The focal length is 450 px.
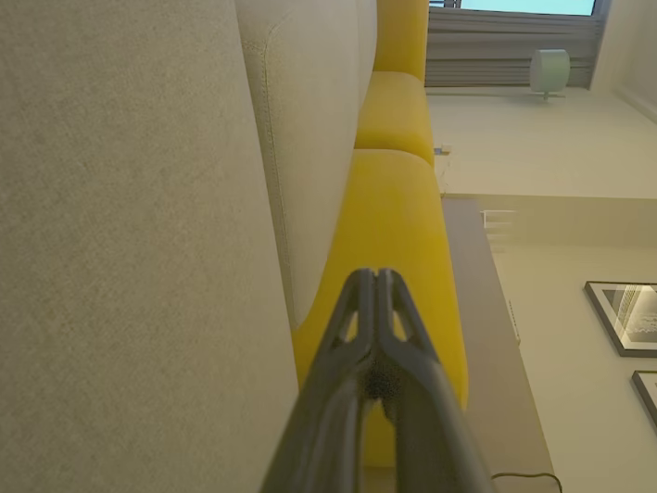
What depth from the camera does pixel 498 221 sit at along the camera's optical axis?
2.09m

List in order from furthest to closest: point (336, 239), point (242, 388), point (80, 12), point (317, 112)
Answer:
point (336, 239) → point (317, 112) → point (242, 388) → point (80, 12)

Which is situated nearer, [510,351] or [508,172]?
[510,351]

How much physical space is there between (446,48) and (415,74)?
1.00 m

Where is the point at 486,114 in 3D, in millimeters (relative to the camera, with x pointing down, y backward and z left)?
(-919, -3041, -1099)

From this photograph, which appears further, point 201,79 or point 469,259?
point 469,259

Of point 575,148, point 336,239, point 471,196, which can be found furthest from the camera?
point 575,148

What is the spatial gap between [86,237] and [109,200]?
0.068ft

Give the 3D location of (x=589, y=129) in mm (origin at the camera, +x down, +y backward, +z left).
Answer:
(-757, -2742, -1678)

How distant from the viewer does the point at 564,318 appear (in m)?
1.71

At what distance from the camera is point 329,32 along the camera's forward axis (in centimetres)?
92.2

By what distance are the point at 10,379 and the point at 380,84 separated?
2.52 meters

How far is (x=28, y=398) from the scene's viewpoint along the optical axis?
168mm

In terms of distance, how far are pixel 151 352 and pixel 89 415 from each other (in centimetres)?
4.6

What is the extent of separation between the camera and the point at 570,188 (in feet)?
6.75

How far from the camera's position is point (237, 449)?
36.2cm

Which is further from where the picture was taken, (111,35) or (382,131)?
(382,131)

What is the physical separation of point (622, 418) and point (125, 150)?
1.61m

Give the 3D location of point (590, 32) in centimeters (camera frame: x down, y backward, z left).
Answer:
(-168.8, -332.9, -205.9)

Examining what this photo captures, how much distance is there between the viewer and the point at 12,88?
0.509 feet

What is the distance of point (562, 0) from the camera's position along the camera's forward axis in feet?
11.18

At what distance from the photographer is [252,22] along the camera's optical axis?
593 millimetres

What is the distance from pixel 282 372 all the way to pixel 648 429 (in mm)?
1362
